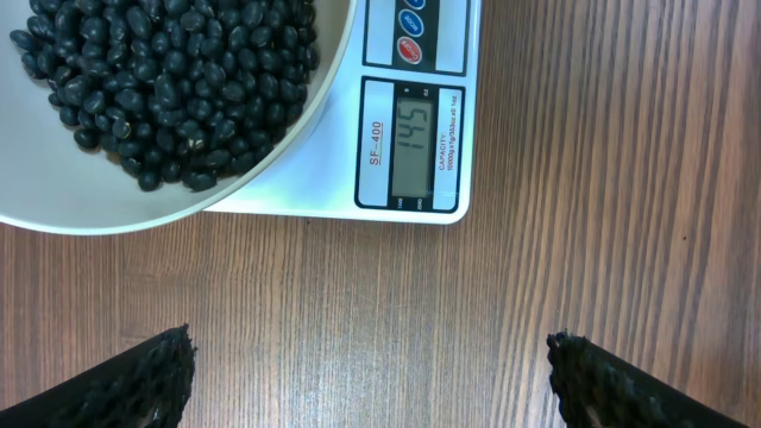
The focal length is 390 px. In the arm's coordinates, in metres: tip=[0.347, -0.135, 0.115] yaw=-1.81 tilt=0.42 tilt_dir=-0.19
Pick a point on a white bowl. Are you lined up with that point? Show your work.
White bowl: pixel (69, 194)
Where the gripper would land: (383, 267)
Offset right in the picture ~ -0.120 m
Offset up in the picture ~ 0.039 m
Picture right, in the arm's axes = (cos(yaw), sin(yaw)) = (cos(-1.81), sin(-1.81)) = (-0.237, -0.972)
Picture up, in the arm's axes = (-sin(yaw), cos(yaw)) = (0.972, -0.237)
Move = offset right * picture right + offset up * picture up = -0.120 * (-0.237, -0.972) + 0.039 * (0.972, -0.237) = (0.066, 0.107) m
Goal = tip + move = (0.347, -0.135) + (0.066, 0.107) = (0.413, -0.028) m
Distance to move = sqrt(0.066**2 + 0.107**2) = 0.126 m
Lined up (within 0.02 m)? 0.126 >= 0.02, so no
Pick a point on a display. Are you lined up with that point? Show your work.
Display: pixel (410, 184)
Where the gripper would land: (383, 267)
Offset right in the picture ~ 0.013 m
Offset up in the picture ~ 0.046 m
Picture right, in the arm's axes = (cos(yaw), sin(yaw)) = (cos(-1.81), sin(-1.81)) = (-0.237, -0.972)
Picture up, in the arm's axes = (-sin(yaw), cos(yaw)) = (0.972, -0.237)
Move = offset right * picture right + offset up * picture up = 0.013 * (-0.237, -0.972) + 0.046 * (0.972, -0.237) = (0.042, -0.024) m
Goal = tip + move = (0.347, -0.135) + (0.042, -0.024) = (0.389, -0.159) m
Distance to move = sqrt(0.042**2 + (-0.024)**2) = 0.048 m
Lined up (within 0.02 m)? 0.048 >= 0.02, so no
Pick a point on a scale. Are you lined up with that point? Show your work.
Scale: pixel (378, 168)
Where the gripper would land: (383, 267)
Offset right in the picture ~ -0.003 m
Offset up in the picture ~ 0.055 m
Picture right, in the arm's axes = (cos(yaw), sin(yaw)) = (cos(-1.81), sin(-1.81)) = (-0.237, -0.972)
Picture up, in the arm's axes = (-sin(yaw), cos(yaw)) = (0.972, -0.237)
Move = offset right * picture right + offset up * picture up = -0.003 * (-0.237, -0.972) + 0.055 * (0.972, -0.237) = (0.054, -0.010) m
Goal = tip + move = (0.347, -0.135) + (0.054, -0.010) = (0.401, -0.145) m
Distance to move = sqrt(0.054**2 + (-0.010)**2) = 0.055 m
Lined up (within 0.02 m)? 0.055 >= 0.02, so no
